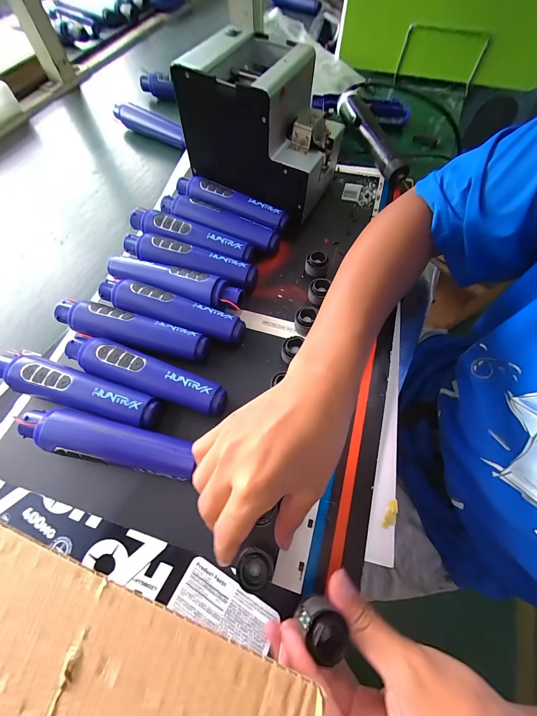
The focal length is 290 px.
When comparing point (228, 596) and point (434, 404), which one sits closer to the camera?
point (228, 596)

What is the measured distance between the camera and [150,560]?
243 mm

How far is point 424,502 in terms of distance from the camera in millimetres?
389

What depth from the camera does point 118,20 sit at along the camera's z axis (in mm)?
730

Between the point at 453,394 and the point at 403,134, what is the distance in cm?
47.3

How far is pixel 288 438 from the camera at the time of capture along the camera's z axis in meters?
0.186

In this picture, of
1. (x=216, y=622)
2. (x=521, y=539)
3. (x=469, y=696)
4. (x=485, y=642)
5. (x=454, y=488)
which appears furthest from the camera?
(x=485, y=642)

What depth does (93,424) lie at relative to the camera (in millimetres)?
263

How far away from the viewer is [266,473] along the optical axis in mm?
174

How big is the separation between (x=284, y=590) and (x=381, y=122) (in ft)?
2.324

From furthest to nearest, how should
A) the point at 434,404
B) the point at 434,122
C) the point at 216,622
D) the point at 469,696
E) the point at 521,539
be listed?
the point at 434,122 > the point at 434,404 > the point at 521,539 > the point at 216,622 > the point at 469,696

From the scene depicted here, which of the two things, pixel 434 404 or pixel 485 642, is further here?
pixel 485 642

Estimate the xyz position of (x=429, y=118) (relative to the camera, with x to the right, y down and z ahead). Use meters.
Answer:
(0.295, -0.440, 0.525)

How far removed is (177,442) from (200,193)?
1.112 feet

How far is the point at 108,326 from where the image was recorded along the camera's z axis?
0.312m

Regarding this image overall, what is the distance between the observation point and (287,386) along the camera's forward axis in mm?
213

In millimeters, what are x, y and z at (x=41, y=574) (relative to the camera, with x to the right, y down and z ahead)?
(-129, 123, 163)

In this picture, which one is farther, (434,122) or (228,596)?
(434,122)

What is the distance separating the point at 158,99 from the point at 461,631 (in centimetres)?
153.9

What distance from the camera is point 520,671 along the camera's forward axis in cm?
74.7

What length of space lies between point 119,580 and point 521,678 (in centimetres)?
112.8

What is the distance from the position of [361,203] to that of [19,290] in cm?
50.1

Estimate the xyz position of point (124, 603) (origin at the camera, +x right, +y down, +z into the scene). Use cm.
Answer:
(-7.7, 13.2, 15.4)
